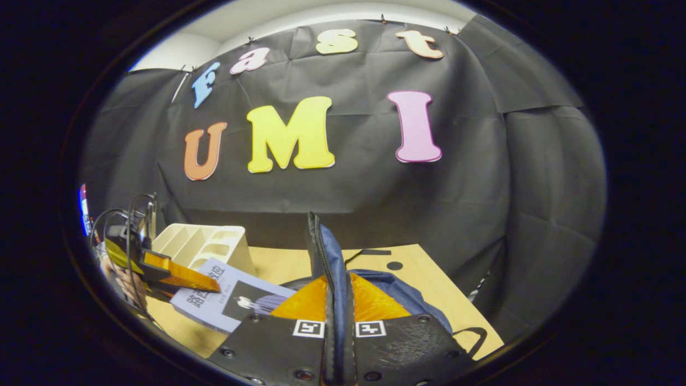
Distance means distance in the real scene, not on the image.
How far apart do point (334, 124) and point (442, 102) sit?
426mm

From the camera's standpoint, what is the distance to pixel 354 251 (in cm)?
67.3

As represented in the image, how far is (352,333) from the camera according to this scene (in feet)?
0.181

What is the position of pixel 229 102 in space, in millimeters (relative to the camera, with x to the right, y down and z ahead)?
(-536, -514, 642)

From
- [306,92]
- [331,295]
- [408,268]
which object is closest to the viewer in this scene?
[331,295]

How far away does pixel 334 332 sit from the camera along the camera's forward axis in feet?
0.199

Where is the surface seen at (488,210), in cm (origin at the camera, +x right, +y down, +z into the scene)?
(58.5, 6.0, 54.8)

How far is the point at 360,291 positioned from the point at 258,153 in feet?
2.267

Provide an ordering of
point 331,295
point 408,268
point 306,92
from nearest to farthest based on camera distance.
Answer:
point 331,295 → point 408,268 → point 306,92

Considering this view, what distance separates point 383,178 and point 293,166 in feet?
1.045

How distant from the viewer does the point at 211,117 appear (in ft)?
2.153

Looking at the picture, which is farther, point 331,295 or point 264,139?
point 264,139

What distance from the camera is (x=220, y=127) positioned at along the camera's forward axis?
0.655 metres

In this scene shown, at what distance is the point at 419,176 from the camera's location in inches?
22.85

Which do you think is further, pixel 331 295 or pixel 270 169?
pixel 270 169

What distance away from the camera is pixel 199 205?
684 millimetres

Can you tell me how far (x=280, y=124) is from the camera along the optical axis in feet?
2.053

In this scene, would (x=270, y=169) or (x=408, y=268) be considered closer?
(x=408, y=268)

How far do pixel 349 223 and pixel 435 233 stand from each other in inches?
13.43

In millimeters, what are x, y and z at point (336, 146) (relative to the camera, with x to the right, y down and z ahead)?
(-21, -185, 611)

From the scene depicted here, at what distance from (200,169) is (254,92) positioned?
1.578ft

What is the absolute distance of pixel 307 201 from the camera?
63.8 centimetres

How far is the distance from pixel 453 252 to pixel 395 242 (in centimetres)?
26.2
